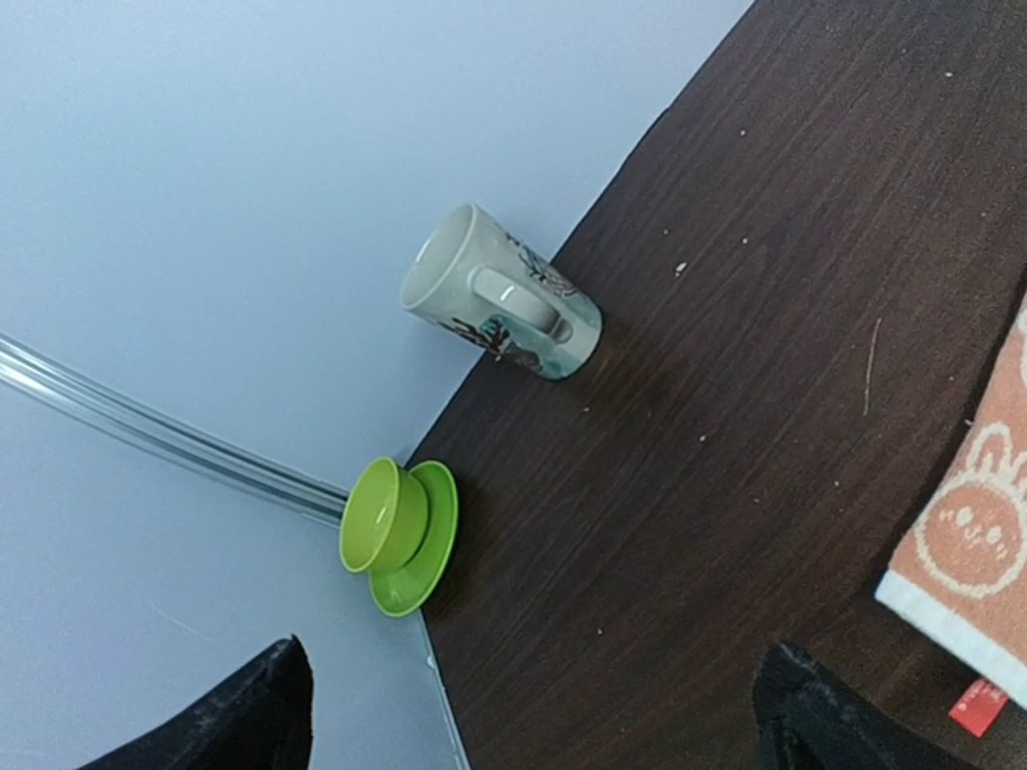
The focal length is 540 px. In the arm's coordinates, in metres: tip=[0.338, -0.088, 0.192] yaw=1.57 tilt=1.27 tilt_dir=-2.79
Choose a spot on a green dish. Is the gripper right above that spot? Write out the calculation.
Green dish: pixel (405, 589)
Where the gripper would land: (832, 698)
Error right in the picture ≈ -0.344 m
Error up in the picture ≈ 0.140 m
Picture right, in the arm's axes = (cos(yaw), sin(yaw)) = (cos(1.57), sin(1.57)) = (0.001, 1.000)
Picture up, in the arm's axes = (-sin(yaw), cos(yaw)) = (-1.000, 0.001)
Move = error right × picture right + error up × picture up = -0.344 × (0.001, 1.000) + 0.140 × (-1.000, 0.001) = (-0.140, -0.344) m
Goal = tip + move = (0.338, -0.088) + (-0.140, -0.344) = (0.198, -0.432) m
Length of the move = √((-0.140)² + (-0.344)²) = 0.371 m
Lined up (within 0.02 m)? 0.371 ≥ 0.02, so no
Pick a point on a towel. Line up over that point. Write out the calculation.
Towel: pixel (953, 581)
Where the gripper would land: (832, 698)
Error right in the picture ≈ 0.066 m
Error up in the picture ≈ 0.029 m
Picture right, in the arm's axes = (cos(yaw), sin(yaw)) = (cos(1.57), sin(1.57)) = (0.001, 1.000)
Picture up, in the arm's axes = (-sin(yaw), cos(yaw)) = (-1.000, 0.001)
Move = error right × picture right + error up × picture up = 0.066 × (0.001, 1.000) + 0.029 × (-1.000, 0.001) = (-0.029, 0.066) m
Goal = tip + move = (0.338, -0.088) + (-0.029, 0.066) = (0.309, -0.022) m
Length of the move = √((-0.029)² + 0.066²) = 0.072 m
Lined up before moving (within 0.02 m)? 0.072 ≥ 0.02, so no
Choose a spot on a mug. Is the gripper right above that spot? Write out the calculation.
Mug: pixel (475, 281)
Where the gripper would land: (832, 698)
Error right in the picture ≈ -0.100 m
Error up in the picture ≈ 0.246 m
Picture right, in the arm's axes = (cos(yaw), sin(yaw)) = (cos(1.57), sin(1.57)) = (0.001, 1.000)
Picture up, in the arm's axes = (-sin(yaw), cos(yaw)) = (-1.000, 0.001)
Move = error right × picture right + error up × picture up = -0.100 × (0.001, 1.000) + 0.246 × (-1.000, 0.001) = (-0.246, -0.100) m
Goal = tip + move = (0.338, -0.088) + (-0.246, -0.100) = (0.092, -0.188) m
Length of the move = √((-0.246)² + (-0.100)²) = 0.266 m
Lined up (within 0.02 m)? 0.266 ≥ 0.02, so no
